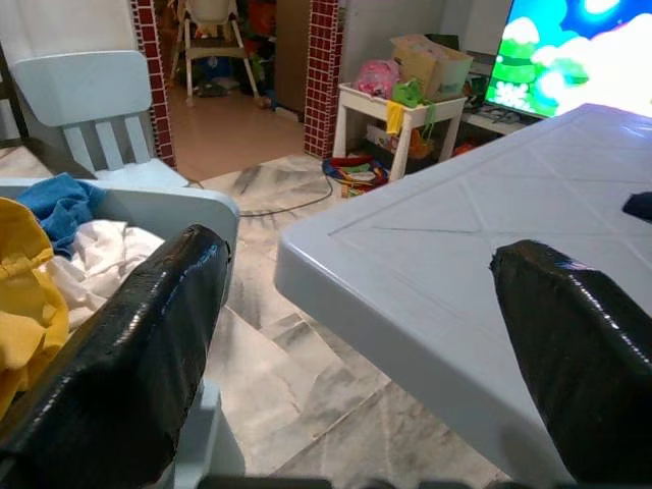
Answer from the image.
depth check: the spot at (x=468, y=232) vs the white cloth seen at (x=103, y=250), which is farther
The white cloth seen at (x=103, y=250), I'd say.

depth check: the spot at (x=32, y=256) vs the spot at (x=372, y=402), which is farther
The spot at (x=372, y=402), I'd say.

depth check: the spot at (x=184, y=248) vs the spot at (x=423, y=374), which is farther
The spot at (x=423, y=374), I'd say.

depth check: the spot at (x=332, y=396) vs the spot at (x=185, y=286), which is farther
The spot at (x=332, y=396), I'd say.

